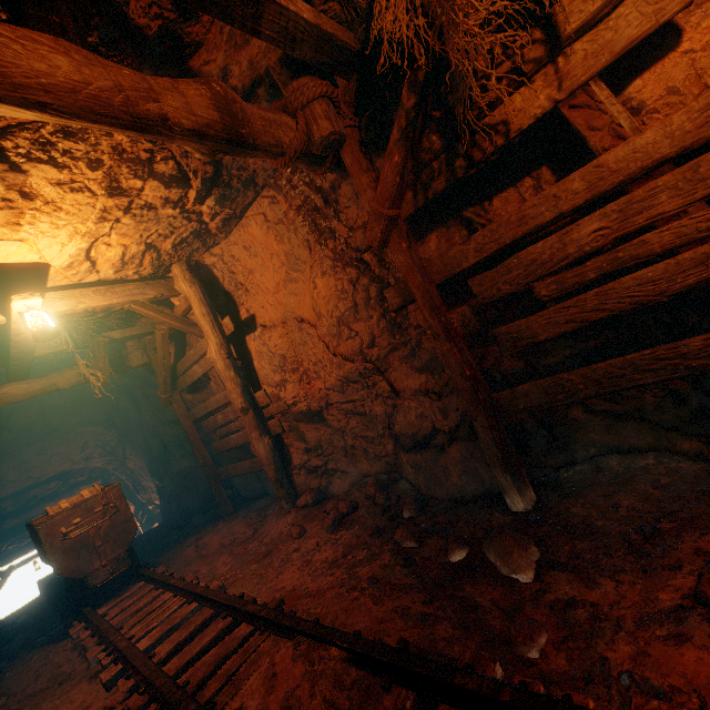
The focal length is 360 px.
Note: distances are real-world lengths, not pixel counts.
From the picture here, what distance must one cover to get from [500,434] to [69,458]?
14385 millimetres

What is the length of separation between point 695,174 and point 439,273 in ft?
5.61

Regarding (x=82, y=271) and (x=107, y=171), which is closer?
(x=107, y=171)

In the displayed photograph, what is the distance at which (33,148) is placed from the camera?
271 cm

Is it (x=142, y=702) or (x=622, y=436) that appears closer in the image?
(x=142, y=702)

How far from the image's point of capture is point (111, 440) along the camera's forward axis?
1245 cm

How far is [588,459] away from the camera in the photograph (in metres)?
3.40

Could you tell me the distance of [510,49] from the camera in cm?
247

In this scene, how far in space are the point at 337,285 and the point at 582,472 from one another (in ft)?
10.8

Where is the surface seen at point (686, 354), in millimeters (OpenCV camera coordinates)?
(2179, -4, 2336)

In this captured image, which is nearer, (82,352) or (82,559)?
(82,559)

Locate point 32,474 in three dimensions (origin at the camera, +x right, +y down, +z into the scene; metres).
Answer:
(-10.49, 3.88, 11.55)

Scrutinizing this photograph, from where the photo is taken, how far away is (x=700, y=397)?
8.80ft

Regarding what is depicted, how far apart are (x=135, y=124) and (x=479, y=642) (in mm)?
3743

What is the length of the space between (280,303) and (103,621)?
14.8 ft

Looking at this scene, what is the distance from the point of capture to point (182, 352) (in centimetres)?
748

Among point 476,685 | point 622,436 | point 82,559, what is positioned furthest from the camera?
point 82,559

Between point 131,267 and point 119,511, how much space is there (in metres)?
3.58

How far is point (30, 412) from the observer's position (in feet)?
31.7

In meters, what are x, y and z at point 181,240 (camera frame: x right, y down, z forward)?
(-2.55, -1.69, 5.22)

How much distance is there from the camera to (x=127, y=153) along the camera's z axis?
312cm

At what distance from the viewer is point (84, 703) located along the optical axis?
3.34 m

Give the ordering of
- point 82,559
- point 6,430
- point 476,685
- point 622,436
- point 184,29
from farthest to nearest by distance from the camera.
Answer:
point 6,430
point 82,559
point 622,436
point 184,29
point 476,685
